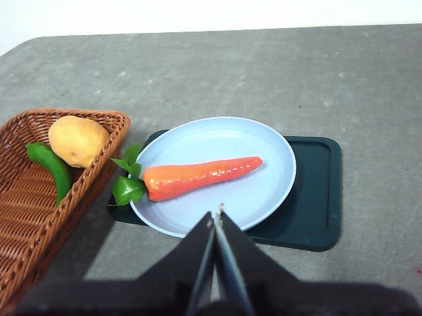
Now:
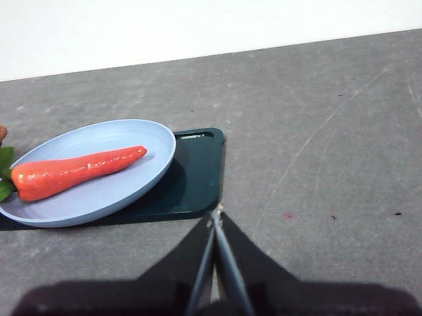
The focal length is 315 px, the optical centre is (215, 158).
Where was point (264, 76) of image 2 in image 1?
[383, 68]
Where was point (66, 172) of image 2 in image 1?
[190, 179]
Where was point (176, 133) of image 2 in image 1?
[287, 138]
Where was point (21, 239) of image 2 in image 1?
[150, 238]
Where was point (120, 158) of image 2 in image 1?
[239, 168]
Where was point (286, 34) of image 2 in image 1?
[411, 11]
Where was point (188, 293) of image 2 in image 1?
on the gripper
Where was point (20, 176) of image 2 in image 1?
[151, 180]
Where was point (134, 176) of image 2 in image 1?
[250, 188]
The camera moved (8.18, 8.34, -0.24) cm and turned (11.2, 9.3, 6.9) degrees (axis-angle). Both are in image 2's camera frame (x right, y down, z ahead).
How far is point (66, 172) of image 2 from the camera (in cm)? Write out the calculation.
In image 1: (190, 179)
Lens distortion: small
Corrected for the turn = (190, 179) rotated by (-11.2, -9.3, -6.9) degrees = (142, 250)
Shift in y = 250 - 172 = 78 px
Pixels from centre = 250 - 158 = 92 px
Depth = (focal length × move down - pixels from centre × move ahead) / shift = (315 × 8.34 - 92 × (-0.24)) / 78 = (2627.1 - (-22.08)) / 78 = 2649.18 / 78 = 34.0 cm
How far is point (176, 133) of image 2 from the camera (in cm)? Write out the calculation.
In image 1: (287, 138)
Lens distortion: small
Corrected for the turn = (287, 138) rotated by (-11.2, -9.3, -6.9) degrees = (236, 194)
Shift in y = 194 - 133 = 61 px
Pixels from centre = 194 - 158 = 36 px
Depth = (focal length × move down - pixels from centre × move ahead) / shift = (315 × 8.34 - 36 × (-0.24)) / 61 = (2627.1 - (-8.64)) / 61 = 2635.74 / 61 = 43.2 cm
